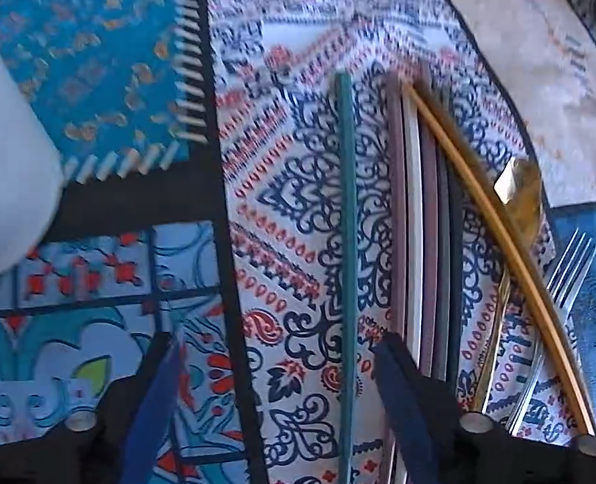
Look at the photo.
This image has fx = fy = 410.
- Tell me the distance from the viewpoint to the surface at [92, 458]. I need it in mm. Leave out the unit.
= 64
- I need to know: is the surface at [391, 177] nearer the camera than the surface at [348, 462] is? Answer yes or no.
= no
- From where the camera stands, is the surface at [212, 472] or the surface at [171, 214] closer?
= surface at [212, 472]
